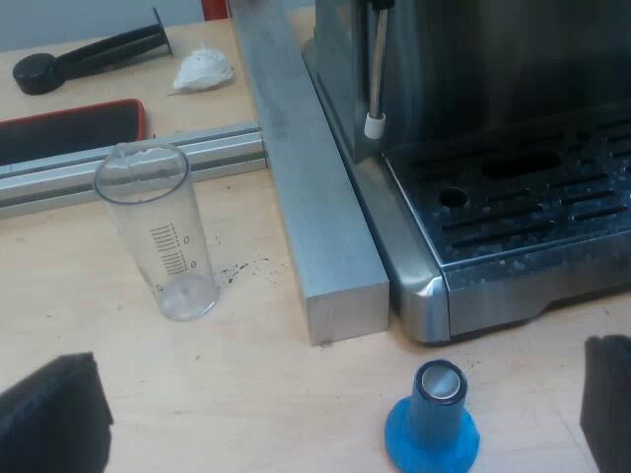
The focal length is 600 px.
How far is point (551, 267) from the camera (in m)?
0.35
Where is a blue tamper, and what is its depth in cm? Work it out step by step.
Location: (432, 438)
Opposite edges: (387, 416), (469, 416)
Size in pixels = 469 - 387 = 82 px
Actual size: about 4.4 cm
Distance from the camera = focal length * actual size / size in pixels = 600 * 4.4 / 82 = 32.2 cm
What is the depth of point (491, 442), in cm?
33.2
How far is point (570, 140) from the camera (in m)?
0.42
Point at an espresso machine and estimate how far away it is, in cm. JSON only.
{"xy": [478, 113], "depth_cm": 41.8}
